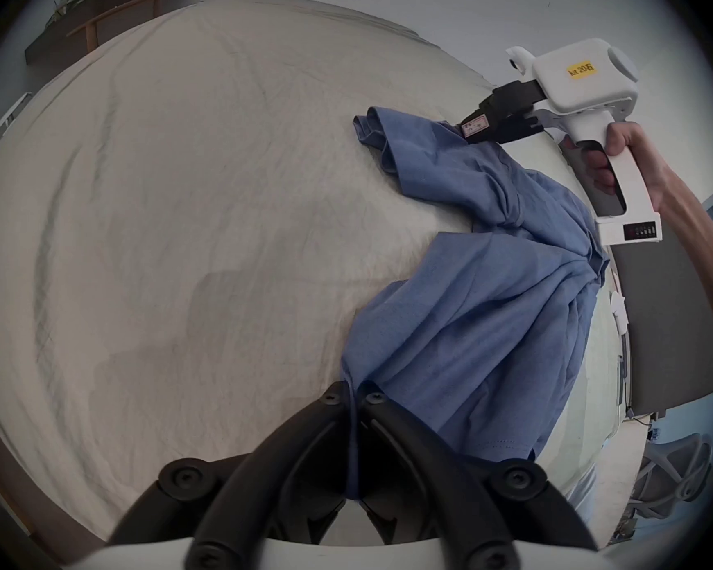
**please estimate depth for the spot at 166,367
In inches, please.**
3.1 inches

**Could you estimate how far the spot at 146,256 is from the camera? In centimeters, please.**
8.6 centimeters

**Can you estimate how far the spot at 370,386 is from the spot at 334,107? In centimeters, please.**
22.0 centimeters

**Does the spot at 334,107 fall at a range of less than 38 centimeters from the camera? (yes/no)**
yes

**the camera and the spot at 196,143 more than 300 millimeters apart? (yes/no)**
no

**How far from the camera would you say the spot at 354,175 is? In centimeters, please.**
14.9 centimeters

